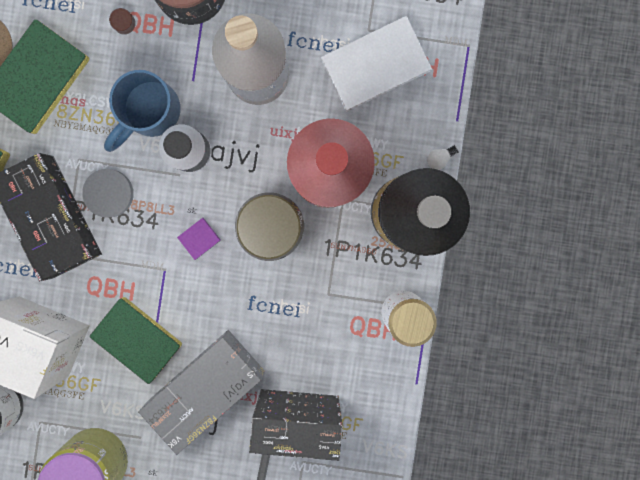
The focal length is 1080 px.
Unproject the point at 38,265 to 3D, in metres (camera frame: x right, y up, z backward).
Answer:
(-0.324, -0.029, -1.246)

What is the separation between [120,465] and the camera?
1.268 m

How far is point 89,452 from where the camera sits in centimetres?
120.0

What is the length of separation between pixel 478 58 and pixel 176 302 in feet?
3.375

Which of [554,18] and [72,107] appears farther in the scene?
[554,18]

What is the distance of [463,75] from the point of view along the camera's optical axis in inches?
51.68

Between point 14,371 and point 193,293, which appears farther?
point 193,293

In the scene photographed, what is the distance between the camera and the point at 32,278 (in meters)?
1.316

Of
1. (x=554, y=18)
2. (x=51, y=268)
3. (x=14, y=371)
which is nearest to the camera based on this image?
(x=14, y=371)

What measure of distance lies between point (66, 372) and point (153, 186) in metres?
0.245

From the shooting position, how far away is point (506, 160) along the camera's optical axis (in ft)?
6.962

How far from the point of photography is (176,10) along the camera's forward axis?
1222 millimetres

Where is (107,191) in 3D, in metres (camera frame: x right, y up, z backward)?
(-0.254, 0.058, -1.294)

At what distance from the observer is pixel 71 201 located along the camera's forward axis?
4.225 ft

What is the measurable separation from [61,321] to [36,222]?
120 mm

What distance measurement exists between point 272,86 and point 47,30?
0.297m

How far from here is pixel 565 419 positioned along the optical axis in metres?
2.135
